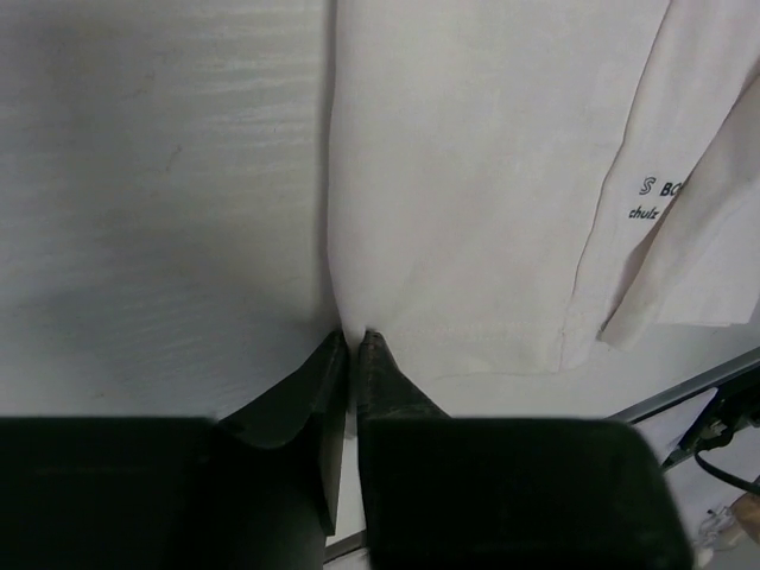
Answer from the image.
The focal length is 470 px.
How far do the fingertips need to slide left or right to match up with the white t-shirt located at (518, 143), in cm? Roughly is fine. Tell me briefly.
5 cm to the right.
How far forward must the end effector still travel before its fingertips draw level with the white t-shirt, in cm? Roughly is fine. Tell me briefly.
4 cm or so.
